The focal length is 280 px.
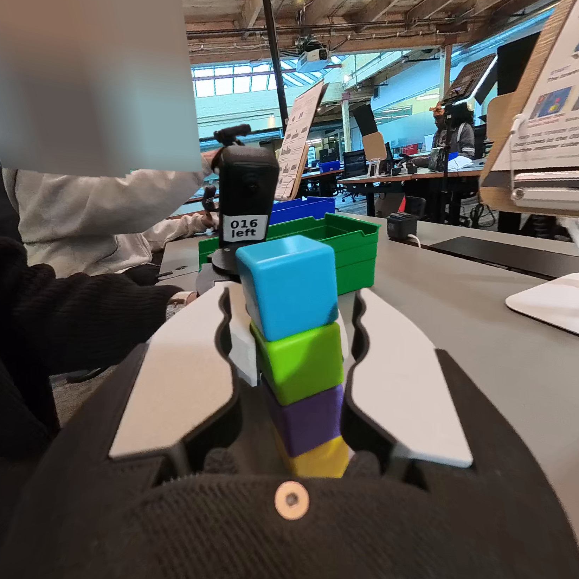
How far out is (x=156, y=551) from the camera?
42 millimetres

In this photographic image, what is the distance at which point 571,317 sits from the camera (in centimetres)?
31.3

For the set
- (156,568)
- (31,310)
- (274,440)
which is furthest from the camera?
(31,310)

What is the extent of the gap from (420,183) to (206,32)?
5.082 metres

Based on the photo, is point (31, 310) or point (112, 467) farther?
point (31, 310)

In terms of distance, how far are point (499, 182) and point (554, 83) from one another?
0.099 m

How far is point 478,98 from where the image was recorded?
1.714m

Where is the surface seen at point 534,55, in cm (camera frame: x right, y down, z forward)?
(27.5, -26.1, 33.0)

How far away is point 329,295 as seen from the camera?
140mm

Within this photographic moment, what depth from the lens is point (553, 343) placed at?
286 mm

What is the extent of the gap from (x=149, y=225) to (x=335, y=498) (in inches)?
38.34

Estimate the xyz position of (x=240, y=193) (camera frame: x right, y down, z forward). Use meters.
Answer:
(-0.038, -0.075, 0.230)

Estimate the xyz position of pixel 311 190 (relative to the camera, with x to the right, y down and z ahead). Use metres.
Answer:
(0.382, -1.659, 4.918)

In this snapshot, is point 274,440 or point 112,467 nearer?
point 112,467

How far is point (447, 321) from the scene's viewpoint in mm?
352

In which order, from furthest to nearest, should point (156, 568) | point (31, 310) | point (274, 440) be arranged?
1. point (31, 310)
2. point (274, 440)
3. point (156, 568)

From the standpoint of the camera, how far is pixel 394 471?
0.064 m

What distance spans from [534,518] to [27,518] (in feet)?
0.303

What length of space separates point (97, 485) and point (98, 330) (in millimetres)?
322

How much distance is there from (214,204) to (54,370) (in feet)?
3.329

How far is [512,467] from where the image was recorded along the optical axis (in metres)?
0.057

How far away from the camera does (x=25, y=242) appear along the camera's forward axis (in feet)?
2.847

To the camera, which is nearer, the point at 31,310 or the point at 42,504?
the point at 42,504
